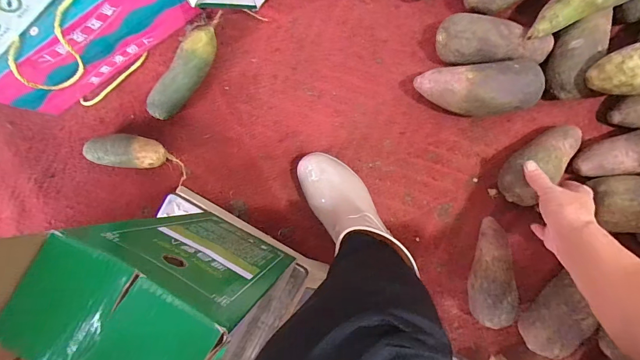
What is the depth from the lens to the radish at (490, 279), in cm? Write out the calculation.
Opposite edges: (485, 217), (498, 329)
True size parallel to the image plane ~ 16.9 cm
Size in the image = sqrt((498 - 485)**2 + (329 - 217)**2) = 113 px
Focal length ~ 340 px
Distance from the camera = focal length * true size / size in the image = 340 * 16.9 / 113 = 50.8 cm
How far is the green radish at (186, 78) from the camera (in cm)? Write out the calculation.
Opposite edges: (213, 27), (156, 118)
True size parallel to the image plane ~ 18.2 cm
Size in the image = sqrt((213 - 156)**2 + (118 - 27)**2) = 107 px
Distance from the camera = focal length * true size / size in the image = 340 * 18.2 / 107 = 57.8 cm
